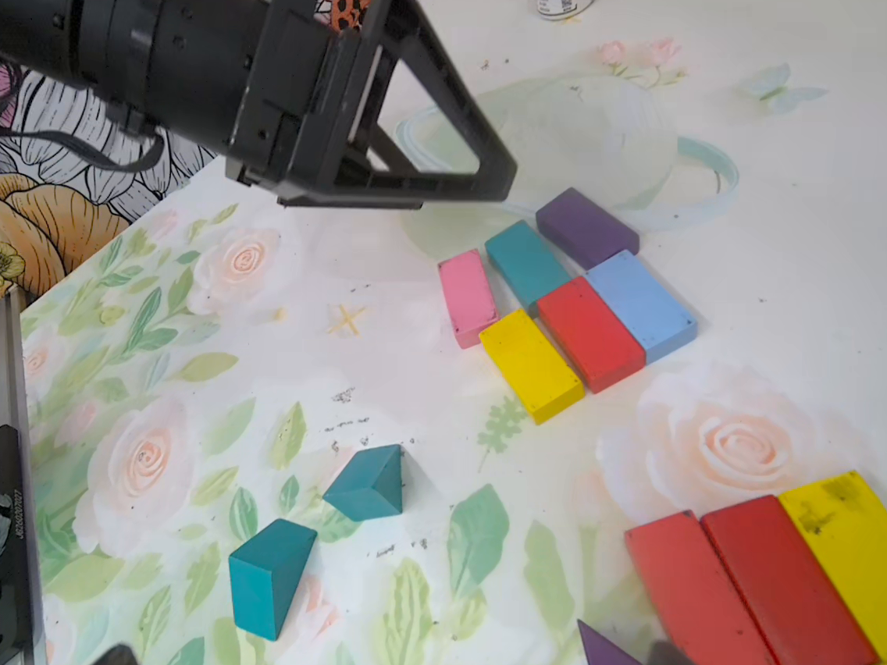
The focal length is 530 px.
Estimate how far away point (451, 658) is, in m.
0.244
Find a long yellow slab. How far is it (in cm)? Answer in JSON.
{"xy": [539, 376], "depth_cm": 28.2}
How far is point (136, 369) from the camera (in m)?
0.439
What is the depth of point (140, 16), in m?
0.178
